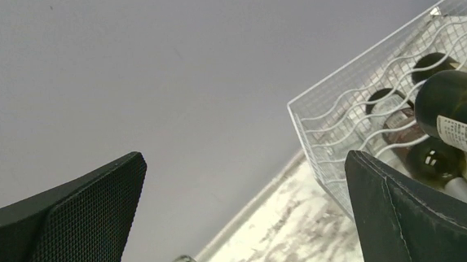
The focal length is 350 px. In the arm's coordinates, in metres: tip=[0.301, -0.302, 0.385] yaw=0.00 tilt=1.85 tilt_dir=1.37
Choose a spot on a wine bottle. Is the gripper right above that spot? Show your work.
Wine bottle: pixel (434, 162)
Where the gripper would land: below the picture
Error right in the picture ~ 0.088 m
Error up in the picture ~ 0.238 m
Picture right, in the arm's axes = (cos(yaw), sin(yaw)) = (cos(0.00), sin(0.00)) = (1.000, 0.000)
Picture up, in the arm's axes = (-sin(yaw), cos(yaw)) = (0.000, 1.000)
Move = error right * picture right + error up * picture up = 0.088 * (1.000, 0.000) + 0.238 * (0.000, 1.000) = (0.088, 0.238) m
New position = tip + move = (0.301, -0.302) + (0.088, 0.238) = (0.389, -0.064) m
Distance to move = sqrt(0.088**2 + 0.238**2) = 0.254 m
Lined up (within 0.02 m)? 0.254 >= 0.02, so no
